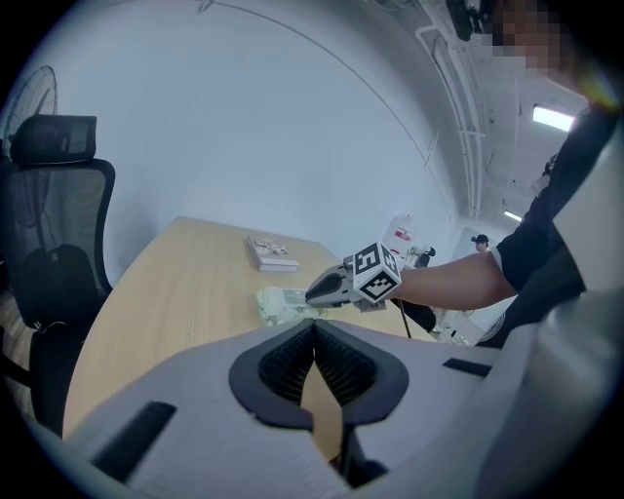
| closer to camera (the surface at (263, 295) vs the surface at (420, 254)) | the surface at (263, 295) |
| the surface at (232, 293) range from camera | 1.2 ft |
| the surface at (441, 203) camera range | 7.2 ft |
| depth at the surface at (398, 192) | 4.8 ft |
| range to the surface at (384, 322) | 1.6 ft |
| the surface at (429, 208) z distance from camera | 6.6 ft |
